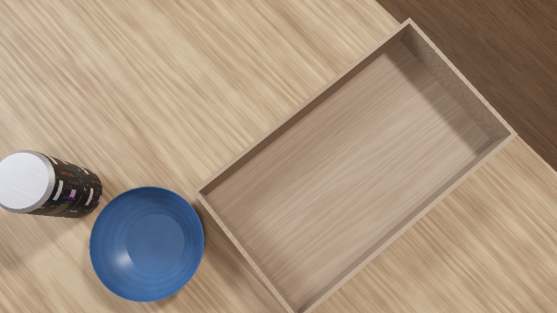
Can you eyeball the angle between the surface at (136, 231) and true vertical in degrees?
89°.

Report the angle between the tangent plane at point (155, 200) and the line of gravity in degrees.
50°.

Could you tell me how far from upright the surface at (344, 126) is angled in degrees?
90°.

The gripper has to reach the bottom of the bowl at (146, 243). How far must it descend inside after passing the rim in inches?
1.4 in.

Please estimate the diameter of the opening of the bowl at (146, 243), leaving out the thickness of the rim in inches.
5.3 in.

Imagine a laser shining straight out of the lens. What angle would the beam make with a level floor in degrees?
79°.

